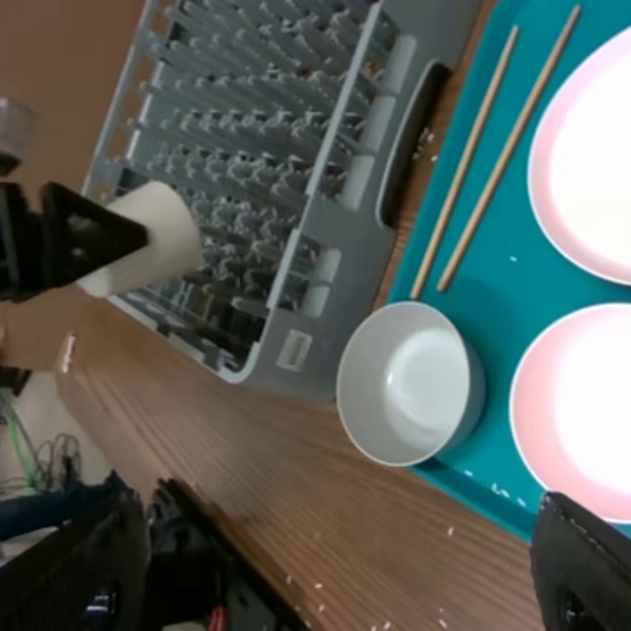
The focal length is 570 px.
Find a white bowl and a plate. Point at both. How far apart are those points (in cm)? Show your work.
White bowl: pixel (409, 374), depth ≈ 46.2 cm
Plate: pixel (624, 400), depth ≈ 34.0 cm
Difference across the image ≈ 11.4 cm
Depth difference = 46.2 − 34.0 = 12.2 cm
Straight-line distance = √(difference across the image² + depth difference²) = √(11.4² + 12.2²) = 16.7 cm
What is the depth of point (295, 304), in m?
0.473
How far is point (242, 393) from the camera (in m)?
0.618
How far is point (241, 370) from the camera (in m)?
0.460
